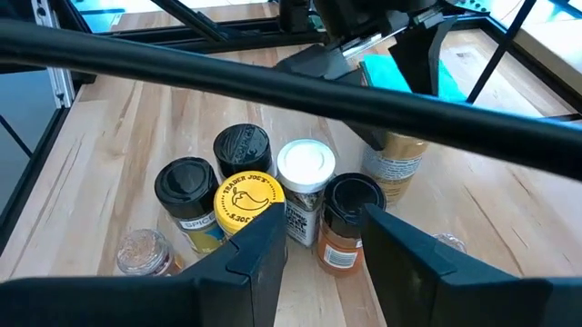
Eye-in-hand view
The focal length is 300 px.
- Between the spot at pixel (369, 153) and the spot at pixel (328, 221), which is nearer the lens? Reply in plain English.
- It looks like the spot at pixel (328, 221) is nearer.
- Report the depth value at the spot at pixel (389, 69). No need to be exact. Reply in plain English.
- Around 46 cm.
- Which is closest to the camera between the spot at pixel (301, 288) and the spot at pixel (154, 96)? Reply in plain English.
- The closer one is the spot at pixel (301, 288).
- Distance of the spot at pixel (295, 192) from the lens? No need to be exact. Reply in plain English.
- Around 22 cm.
- Guess how far the spot at pixel (499, 32) is from the lens. No need to be exact. Reply in plain English.
- Close to 54 cm.
- The spot at pixel (389, 69) from the spot at pixel (295, 192), distance? No need to be exact. Reply in plain English.
- Close to 32 cm.
